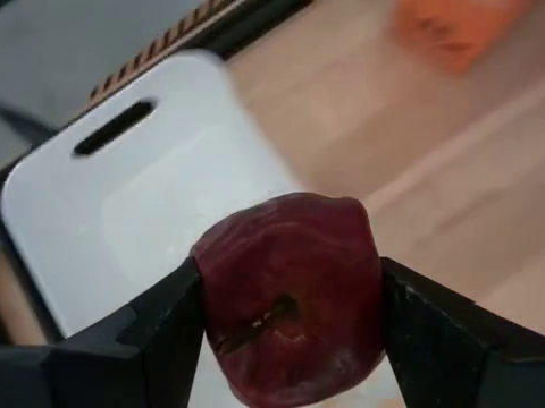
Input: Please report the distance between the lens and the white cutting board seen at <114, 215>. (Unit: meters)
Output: 0.262 meters.
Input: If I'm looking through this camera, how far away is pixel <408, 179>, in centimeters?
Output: 25.9 centimeters.
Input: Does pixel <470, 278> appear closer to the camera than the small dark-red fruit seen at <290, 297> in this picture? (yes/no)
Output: No.
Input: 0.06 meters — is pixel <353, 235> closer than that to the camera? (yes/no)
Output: No.
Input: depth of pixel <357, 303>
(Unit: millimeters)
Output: 97 millimeters.
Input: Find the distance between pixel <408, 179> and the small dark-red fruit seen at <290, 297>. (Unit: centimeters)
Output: 19.1 centimeters.
